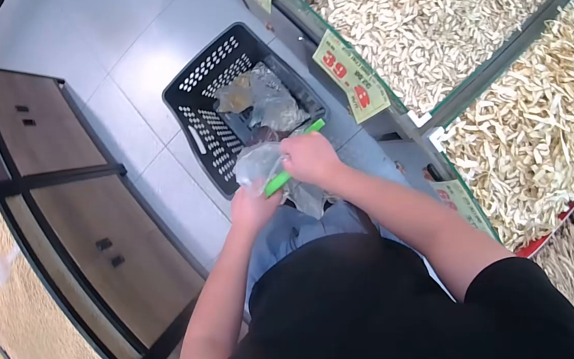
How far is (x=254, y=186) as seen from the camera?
1.973 feet

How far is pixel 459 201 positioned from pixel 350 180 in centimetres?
32.8

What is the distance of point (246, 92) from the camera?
130.3 centimetres

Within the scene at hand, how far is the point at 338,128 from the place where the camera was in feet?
4.64

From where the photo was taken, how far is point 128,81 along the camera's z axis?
5.137 ft

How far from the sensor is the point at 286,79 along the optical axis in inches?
51.98

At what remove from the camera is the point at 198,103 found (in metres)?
1.21

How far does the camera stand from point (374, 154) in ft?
4.71

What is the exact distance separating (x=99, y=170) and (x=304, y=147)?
1.16m

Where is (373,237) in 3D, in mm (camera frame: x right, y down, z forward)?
(150, 100, 528)

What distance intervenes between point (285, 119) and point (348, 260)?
879mm

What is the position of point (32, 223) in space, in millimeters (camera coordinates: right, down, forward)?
(-829, 134, 776)

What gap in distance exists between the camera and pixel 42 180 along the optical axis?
95.0 cm

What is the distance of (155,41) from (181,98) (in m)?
0.78

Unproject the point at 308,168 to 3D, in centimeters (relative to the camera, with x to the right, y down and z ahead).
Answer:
(3.8, -2.1, 57.9)

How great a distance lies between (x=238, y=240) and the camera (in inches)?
21.20
